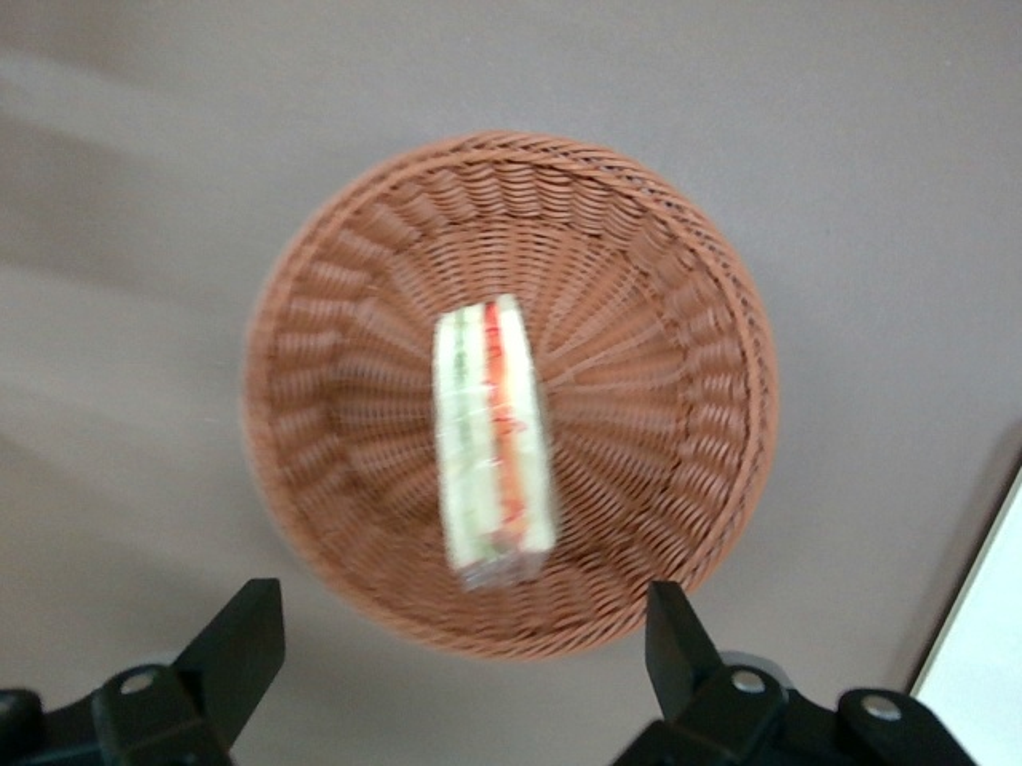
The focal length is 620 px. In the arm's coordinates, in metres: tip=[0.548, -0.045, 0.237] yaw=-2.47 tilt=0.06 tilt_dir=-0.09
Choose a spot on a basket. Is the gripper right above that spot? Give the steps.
Basket: at (641, 304)
Spot straight below the gripper: (499, 472)
Gap right in the picture ≈ 0.081 m
Gap up in the picture ≈ 0.078 m
Picture right, in the arm's axes = (cos(yaw), sin(yaw)) = (cos(-2.47), sin(-2.47)) = (-0.783, -0.622)
Picture up, in the arm's axes = (-sin(yaw), cos(yaw)) = (0.622, -0.783)
Move = gap right × picture right + gap up × picture up = 0.081 × (-0.783, -0.622) + 0.078 × (0.622, -0.783) = (-0.015, -0.111) m
Goal = tip + move = (0.548, -0.045) + (-0.015, -0.111) = (0.533, -0.156) m
Distance to move = √((-0.015)² + (-0.111)²) = 0.112 m
Lined up (within 0.02 m)? 0.112 ≥ 0.02, so no
